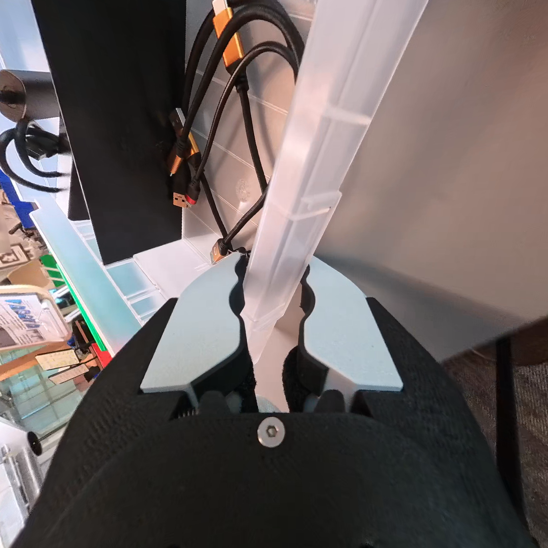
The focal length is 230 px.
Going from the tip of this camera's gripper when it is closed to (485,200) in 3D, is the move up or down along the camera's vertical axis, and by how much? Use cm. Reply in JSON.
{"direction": "up", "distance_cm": 1.7}

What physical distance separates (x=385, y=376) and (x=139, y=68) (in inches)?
7.91

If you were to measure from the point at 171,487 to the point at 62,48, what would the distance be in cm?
18.3

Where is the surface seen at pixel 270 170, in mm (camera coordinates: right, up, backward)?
(-2, 63, -139)

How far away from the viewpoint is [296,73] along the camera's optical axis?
0.338ft

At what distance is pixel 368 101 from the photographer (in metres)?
0.072

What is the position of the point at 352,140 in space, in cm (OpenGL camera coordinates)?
(2.7, 4.6, -7.9)

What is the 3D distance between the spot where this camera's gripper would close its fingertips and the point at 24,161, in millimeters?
215

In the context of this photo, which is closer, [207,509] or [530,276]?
[207,509]

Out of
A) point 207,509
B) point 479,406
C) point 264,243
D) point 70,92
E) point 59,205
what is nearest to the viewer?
point 207,509

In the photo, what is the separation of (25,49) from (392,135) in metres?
0.473

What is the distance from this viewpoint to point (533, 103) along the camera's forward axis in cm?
6.8

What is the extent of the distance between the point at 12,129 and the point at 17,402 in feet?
22.074

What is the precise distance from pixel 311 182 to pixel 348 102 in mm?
25

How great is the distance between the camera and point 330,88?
0.064 meters

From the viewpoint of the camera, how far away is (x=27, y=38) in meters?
0.276

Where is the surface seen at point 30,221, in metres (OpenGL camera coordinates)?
(-1.907, 0.413, -1.802)

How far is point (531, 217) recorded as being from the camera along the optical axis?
0.077 metres

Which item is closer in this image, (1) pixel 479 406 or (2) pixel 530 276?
(2) pixel 530 276

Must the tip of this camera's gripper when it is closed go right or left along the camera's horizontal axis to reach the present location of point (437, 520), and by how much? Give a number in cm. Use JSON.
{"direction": "right", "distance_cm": 2.8}

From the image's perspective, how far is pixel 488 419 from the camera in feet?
2.540

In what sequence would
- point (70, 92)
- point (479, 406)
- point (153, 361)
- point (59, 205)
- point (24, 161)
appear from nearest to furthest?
point (153, 361) < point (70, 92) < point (24, 161) < point (59, 205) < point (479, 406)

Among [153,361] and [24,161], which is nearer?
[153,361]

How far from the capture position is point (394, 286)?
116mm

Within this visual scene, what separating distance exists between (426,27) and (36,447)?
5747 millimetres

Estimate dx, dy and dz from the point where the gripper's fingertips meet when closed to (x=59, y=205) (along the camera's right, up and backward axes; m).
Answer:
(-0.219, 0.061, -0.092)

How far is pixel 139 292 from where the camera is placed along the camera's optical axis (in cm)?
20.9
